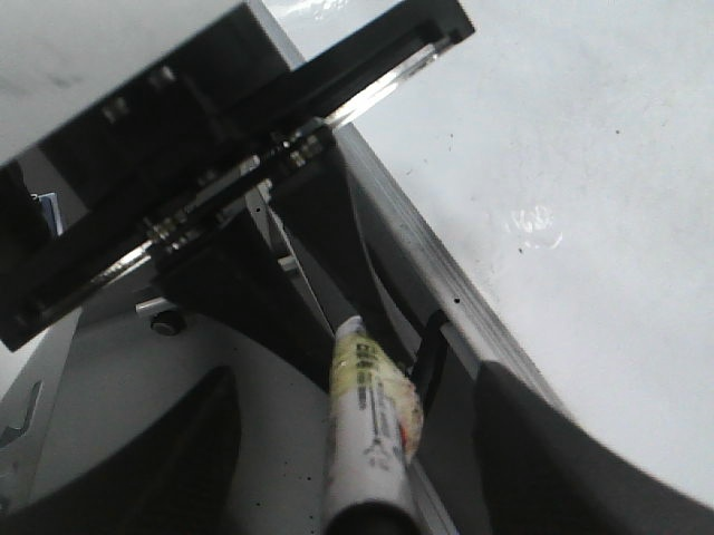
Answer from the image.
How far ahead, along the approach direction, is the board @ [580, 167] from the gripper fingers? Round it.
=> The board @ [580, 167]: 15 cm.
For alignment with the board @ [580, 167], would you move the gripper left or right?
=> Right, no doubt.
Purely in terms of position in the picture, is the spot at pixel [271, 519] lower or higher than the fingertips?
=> In the picture, the spot at pixel [271, 519] appears lower than the fingertips.
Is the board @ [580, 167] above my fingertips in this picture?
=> Yes.
